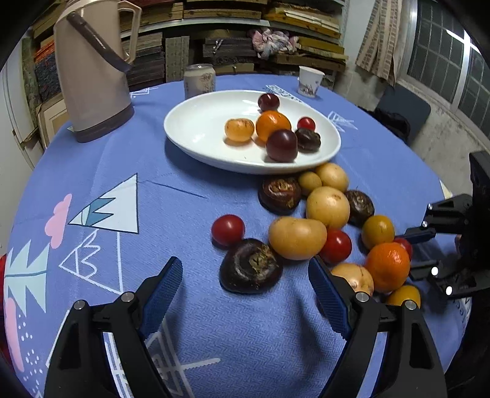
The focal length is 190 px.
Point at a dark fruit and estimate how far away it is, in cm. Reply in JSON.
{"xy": [249, 270], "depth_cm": 12.6}
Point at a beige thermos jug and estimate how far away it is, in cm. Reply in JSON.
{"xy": [99, 109], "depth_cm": 24.3}
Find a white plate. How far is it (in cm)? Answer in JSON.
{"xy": [194, 125], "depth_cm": 26.7}
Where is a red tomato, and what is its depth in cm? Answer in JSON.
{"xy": [337, 248], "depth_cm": 13.7}
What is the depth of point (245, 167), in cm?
17.4
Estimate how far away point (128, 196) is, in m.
0.185
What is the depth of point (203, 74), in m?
0.282
